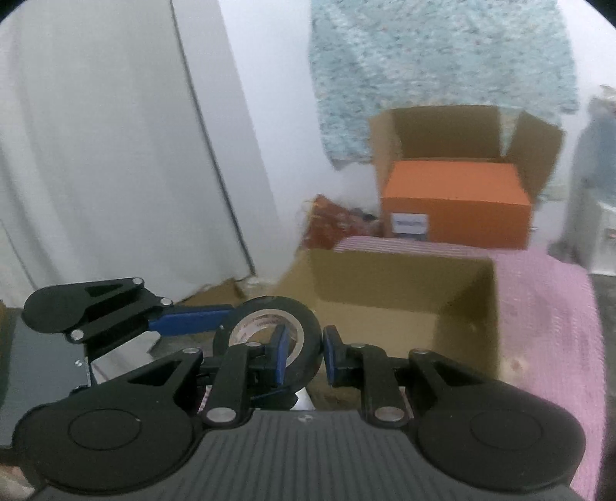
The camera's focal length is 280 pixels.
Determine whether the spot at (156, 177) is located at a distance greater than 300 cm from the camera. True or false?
false
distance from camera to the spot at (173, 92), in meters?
Its depth is about 0.991 m.
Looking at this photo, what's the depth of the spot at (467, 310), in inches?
About 15.2 in from the camera.
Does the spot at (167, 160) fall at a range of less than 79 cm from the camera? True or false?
false
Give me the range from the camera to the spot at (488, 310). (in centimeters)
That's 30.1 cm.
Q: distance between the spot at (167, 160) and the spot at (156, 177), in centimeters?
~8.8 cm
